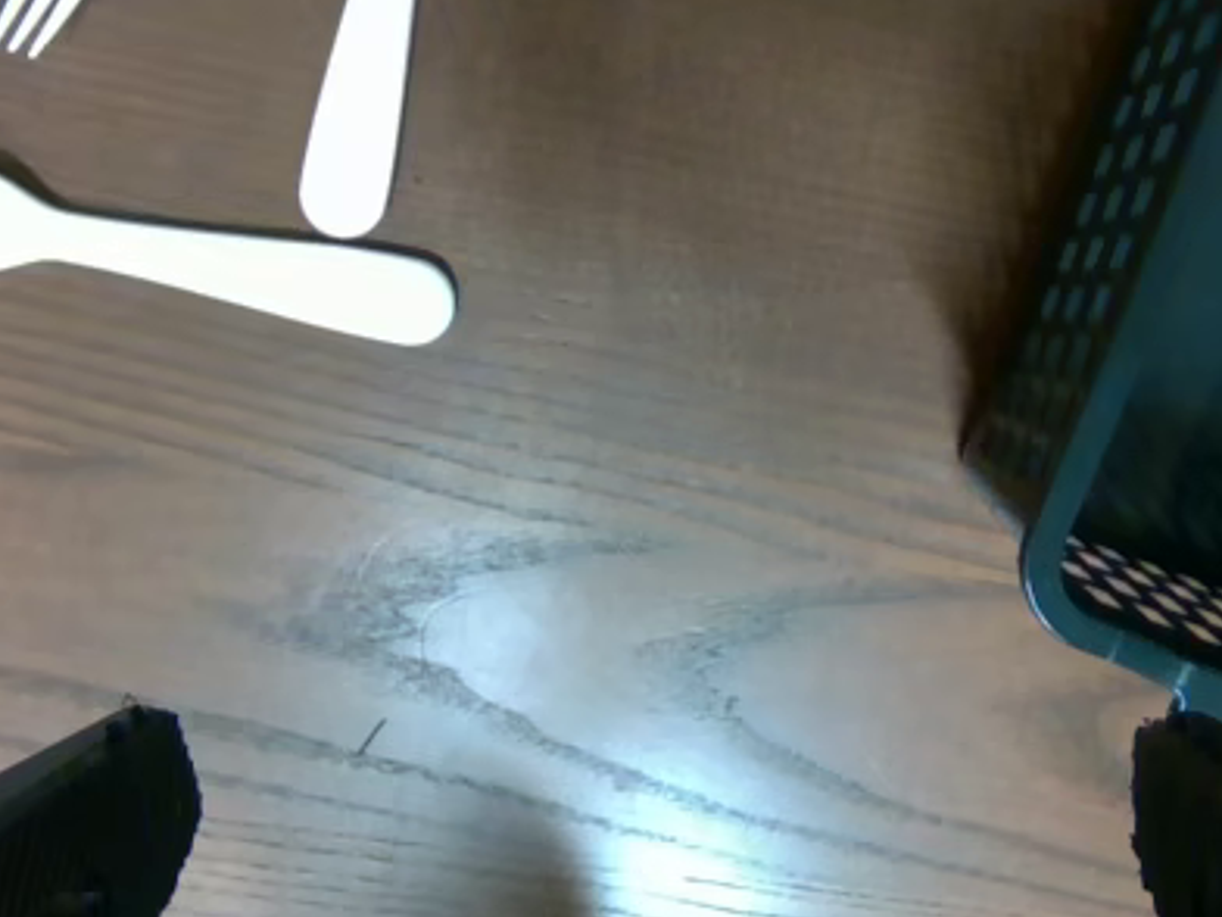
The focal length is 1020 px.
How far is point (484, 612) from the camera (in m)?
0.280
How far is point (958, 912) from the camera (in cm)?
29.8
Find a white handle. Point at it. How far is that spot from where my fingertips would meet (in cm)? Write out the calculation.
Where the fingertips would meet: at (637, 766), depth ≈ 9.5 cm
White handle: at (375, 294), depth ≈ 26.5 cm
Ahead = object depth - fingertip depth = 26.5 - 9.5 = 17.0 cm
Right of the fingertips ≈ -7.0 cm
Down from the fingertips ≈ -6.3 cm
Total distance = √(ahead² + right² + down²) = √(17.0² + (-7.0)² + (-6.3)²) = 19.4 cm
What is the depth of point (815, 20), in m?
0.262
